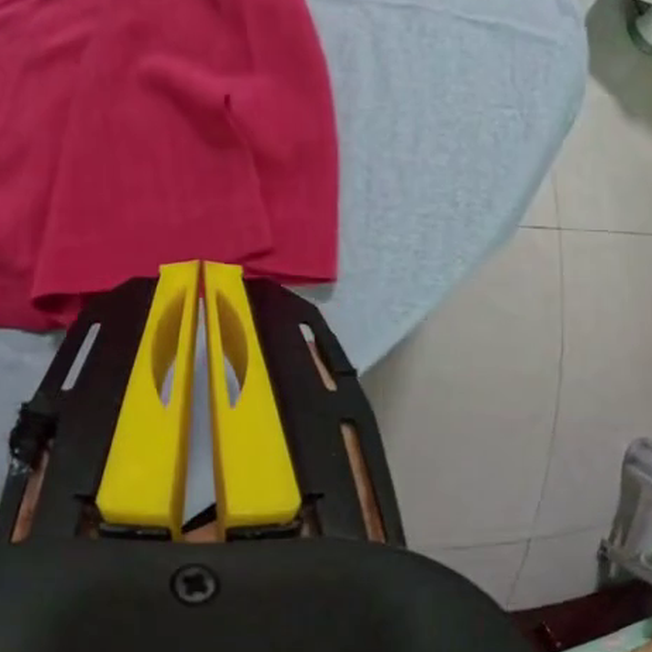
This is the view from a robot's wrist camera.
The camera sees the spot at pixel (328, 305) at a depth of 26.9 cm.
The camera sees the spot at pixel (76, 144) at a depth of 22.9 cm.
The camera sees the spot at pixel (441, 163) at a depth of 26.9 cm.
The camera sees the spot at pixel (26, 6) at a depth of 22.6 cm.
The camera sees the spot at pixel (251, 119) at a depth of 24.2 cm.
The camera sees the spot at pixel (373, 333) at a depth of 27.3 cm.
